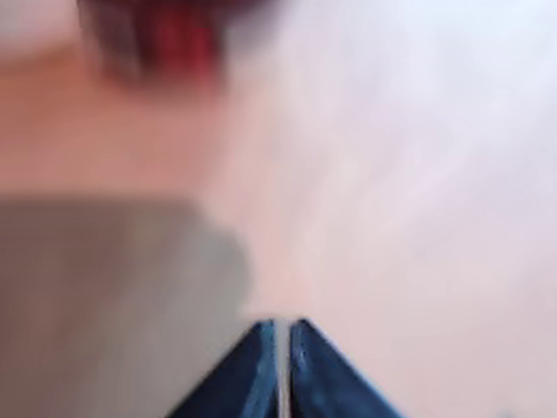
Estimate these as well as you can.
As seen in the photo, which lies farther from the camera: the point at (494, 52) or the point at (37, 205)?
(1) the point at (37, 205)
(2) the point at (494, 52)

(2)

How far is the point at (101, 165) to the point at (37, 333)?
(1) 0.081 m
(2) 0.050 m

(2)

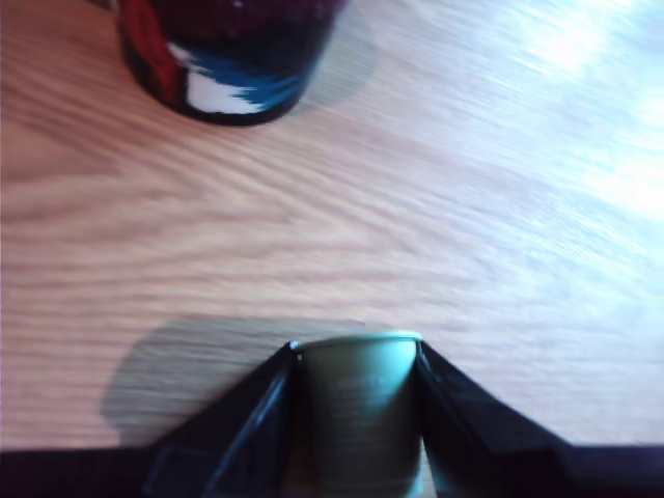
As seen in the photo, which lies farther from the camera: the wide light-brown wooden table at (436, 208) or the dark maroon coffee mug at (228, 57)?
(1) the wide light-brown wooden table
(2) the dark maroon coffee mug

(1)

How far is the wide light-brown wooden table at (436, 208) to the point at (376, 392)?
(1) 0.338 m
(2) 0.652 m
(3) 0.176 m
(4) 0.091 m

(4)

